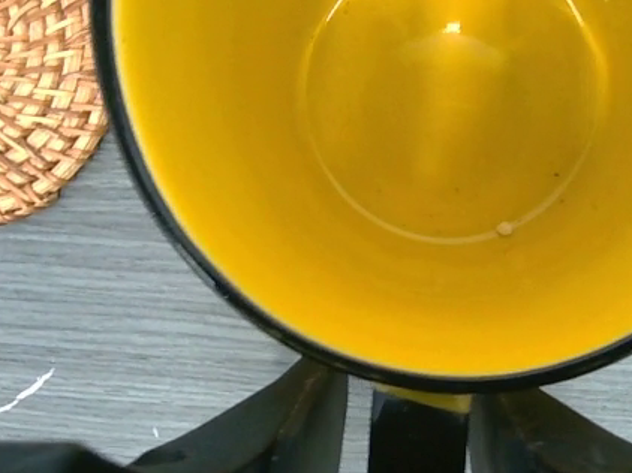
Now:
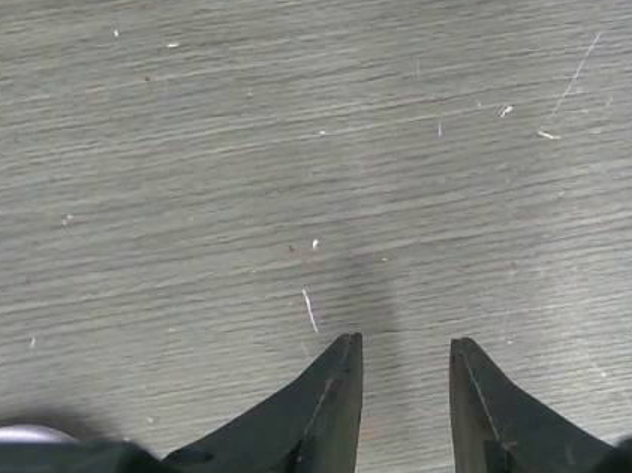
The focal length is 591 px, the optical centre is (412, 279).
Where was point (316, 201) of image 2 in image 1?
out of view
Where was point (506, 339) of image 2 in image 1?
out of view
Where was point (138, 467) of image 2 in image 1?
on the gripper
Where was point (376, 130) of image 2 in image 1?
out of view
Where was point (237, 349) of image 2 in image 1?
out of view
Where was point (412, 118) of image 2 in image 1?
out of view
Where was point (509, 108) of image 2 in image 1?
out of view
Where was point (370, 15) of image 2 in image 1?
out of view
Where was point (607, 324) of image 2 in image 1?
out of view
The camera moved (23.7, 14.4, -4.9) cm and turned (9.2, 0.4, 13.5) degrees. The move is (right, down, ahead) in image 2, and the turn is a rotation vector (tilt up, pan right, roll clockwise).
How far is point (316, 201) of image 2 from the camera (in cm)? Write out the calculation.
Same point in image 1: out of view, so can't triangulate
Estimated depth ≈ 21.9 cm
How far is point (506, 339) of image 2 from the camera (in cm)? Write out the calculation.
Same point in image 1: out of view, so can't triangulate
Estimated depth ≈ 22.1 cm
